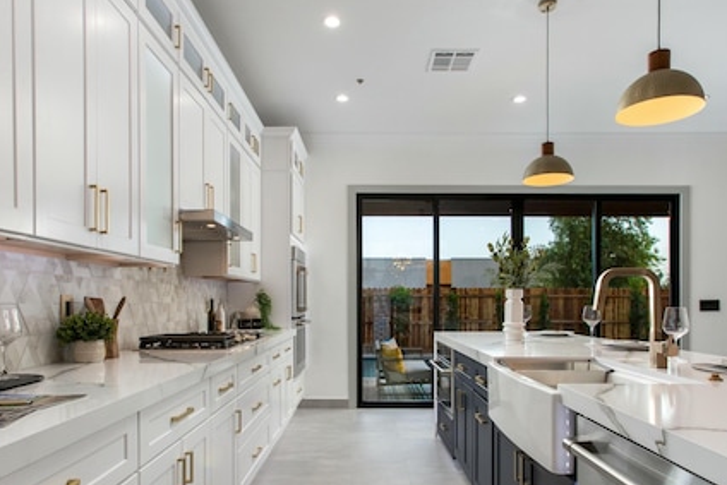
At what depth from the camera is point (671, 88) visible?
2.05m

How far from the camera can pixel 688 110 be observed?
2271mm

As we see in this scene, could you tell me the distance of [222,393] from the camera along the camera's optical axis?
2130mm

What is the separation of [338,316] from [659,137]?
4.02 meters

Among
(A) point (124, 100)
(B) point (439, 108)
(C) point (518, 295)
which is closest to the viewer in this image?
(A) point (124, 100)

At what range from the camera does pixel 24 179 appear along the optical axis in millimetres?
1416

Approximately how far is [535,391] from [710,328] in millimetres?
4879

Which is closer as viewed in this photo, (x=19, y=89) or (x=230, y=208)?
(x=19, y=89)

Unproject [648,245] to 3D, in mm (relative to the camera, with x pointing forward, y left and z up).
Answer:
(5346, -3239, -54)

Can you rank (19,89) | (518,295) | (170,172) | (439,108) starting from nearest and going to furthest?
(19,89) → (170,172) → (518,295) → (439,108)

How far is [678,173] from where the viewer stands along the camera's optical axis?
5.27 metres

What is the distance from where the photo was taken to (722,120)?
4.98m

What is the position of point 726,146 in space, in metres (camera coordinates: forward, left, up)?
(5.26, -3.99, 1.04)

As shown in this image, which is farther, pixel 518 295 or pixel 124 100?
pixel 518 295

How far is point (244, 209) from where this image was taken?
12.9 ft

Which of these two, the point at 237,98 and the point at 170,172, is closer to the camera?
the point at 170,172

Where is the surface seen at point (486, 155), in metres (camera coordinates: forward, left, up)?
(5.34, -1.35, 0.93)

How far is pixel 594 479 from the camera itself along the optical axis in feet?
3.84

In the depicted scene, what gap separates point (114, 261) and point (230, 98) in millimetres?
1716

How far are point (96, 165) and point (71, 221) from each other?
27 cm

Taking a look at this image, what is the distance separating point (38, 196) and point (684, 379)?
81.1 inches

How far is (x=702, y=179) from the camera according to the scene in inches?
206

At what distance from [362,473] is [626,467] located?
2.36 meters
